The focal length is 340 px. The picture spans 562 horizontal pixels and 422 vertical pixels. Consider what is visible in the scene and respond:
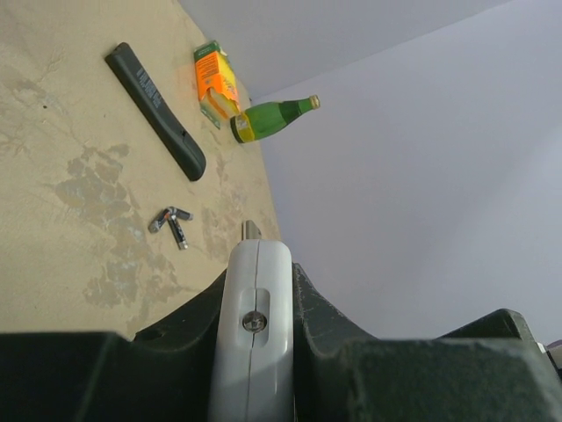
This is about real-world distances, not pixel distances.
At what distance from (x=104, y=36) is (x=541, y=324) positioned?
896 mm

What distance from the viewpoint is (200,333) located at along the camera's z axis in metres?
0.075

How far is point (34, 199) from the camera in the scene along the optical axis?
0.243 meters

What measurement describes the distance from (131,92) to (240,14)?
16.17 inches

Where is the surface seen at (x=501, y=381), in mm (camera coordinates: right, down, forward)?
(19, 15, 31)

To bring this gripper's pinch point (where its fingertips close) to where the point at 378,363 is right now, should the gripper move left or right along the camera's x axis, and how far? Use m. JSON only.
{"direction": "right", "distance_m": 0.017}

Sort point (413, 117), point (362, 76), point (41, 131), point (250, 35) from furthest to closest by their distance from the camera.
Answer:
point (362, 76) → point (413, 117) → point (250, 35) → point (41, 131)

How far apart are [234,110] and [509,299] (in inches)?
26.95

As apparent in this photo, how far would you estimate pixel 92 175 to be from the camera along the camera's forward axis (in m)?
0.304

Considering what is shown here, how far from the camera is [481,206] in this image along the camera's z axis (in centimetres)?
76.6

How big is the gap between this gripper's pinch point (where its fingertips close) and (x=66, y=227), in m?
0.198

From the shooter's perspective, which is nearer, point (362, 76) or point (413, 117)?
point (413, 117)

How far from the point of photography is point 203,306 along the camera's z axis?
3.75 inches

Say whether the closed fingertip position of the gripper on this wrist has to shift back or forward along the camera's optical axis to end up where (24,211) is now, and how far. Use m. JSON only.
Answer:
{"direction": "forward", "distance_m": 0.085}

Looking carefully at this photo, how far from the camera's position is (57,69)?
11.66 inches

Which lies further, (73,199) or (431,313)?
(431,313)

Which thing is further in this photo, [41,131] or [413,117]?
[413,117]

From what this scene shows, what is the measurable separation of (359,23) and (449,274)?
0.610 meters

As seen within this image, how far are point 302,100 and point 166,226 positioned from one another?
427 millimetres

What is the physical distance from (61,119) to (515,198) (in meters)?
0.838

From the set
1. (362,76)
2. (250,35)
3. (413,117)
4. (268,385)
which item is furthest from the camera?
(362,76)

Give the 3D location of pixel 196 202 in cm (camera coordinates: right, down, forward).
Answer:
(-12.6, -1.5, 47.6)

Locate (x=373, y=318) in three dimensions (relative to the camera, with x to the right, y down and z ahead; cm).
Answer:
(20.1, 24.2, 78.9)

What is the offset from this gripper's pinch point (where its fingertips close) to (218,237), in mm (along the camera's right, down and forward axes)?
(-94, 11, 363)

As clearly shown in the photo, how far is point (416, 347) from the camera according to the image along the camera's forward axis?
0.033 metres

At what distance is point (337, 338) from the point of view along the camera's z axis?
0.241ft

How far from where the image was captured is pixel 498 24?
0.833m
